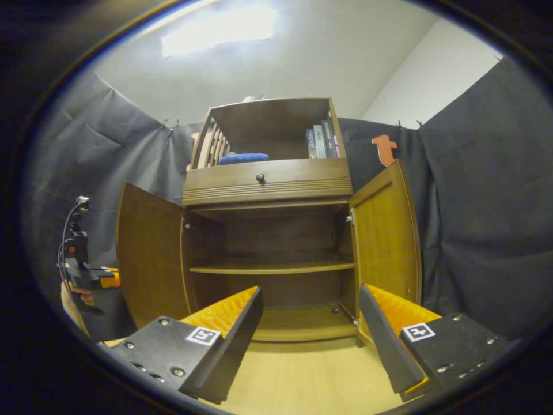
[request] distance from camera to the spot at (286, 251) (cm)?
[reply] Approx. 81.9 centimetres
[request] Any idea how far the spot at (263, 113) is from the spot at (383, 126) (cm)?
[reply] Approx. 88.3 centimetres
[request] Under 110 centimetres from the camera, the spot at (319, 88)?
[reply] No
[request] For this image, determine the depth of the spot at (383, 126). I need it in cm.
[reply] Approx. 106.5 centimetres
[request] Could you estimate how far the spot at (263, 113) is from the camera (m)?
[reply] Approx. 0.819 metres
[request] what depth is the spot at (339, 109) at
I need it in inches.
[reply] Approx. 88.0 inches
